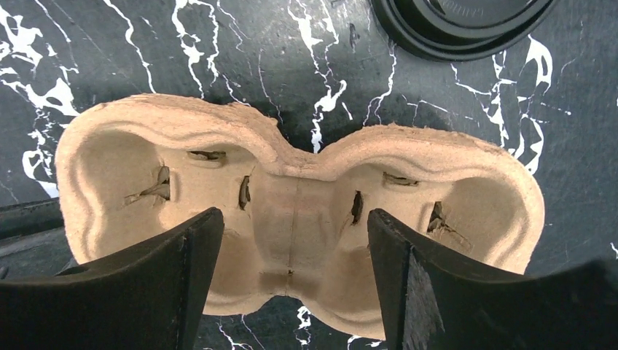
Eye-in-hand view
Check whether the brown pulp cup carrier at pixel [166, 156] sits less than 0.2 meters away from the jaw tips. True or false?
True
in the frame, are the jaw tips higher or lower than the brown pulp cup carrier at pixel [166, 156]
Lower
